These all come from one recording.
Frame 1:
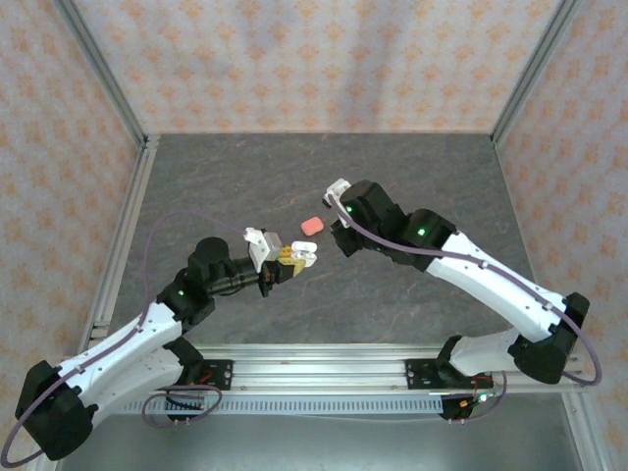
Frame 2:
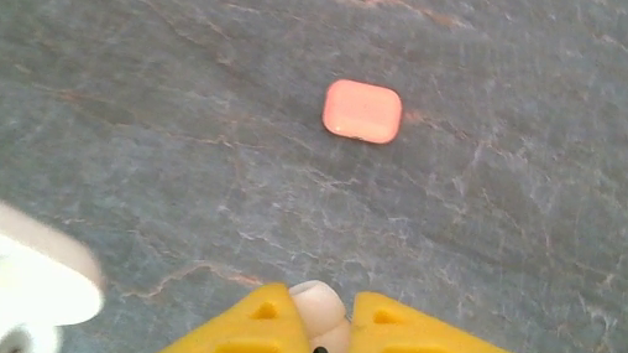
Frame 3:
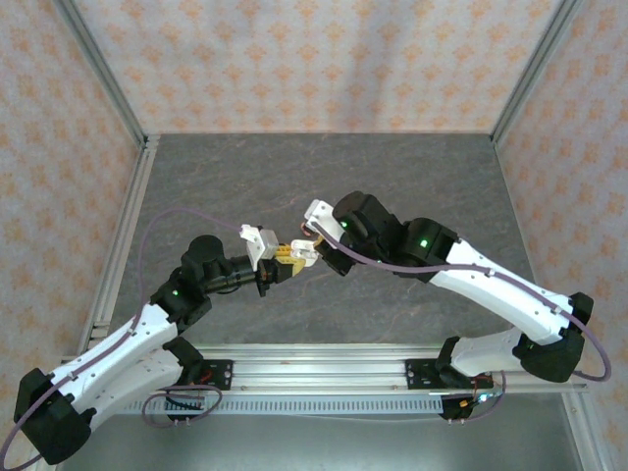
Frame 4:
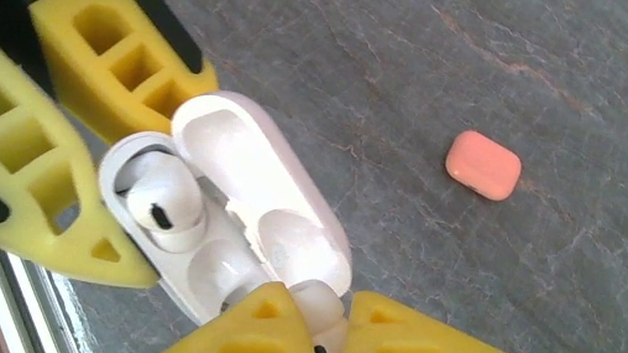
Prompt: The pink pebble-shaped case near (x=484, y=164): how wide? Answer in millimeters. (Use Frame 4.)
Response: 60

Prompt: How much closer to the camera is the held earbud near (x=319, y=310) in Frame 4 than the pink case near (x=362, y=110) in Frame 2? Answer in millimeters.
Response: 288

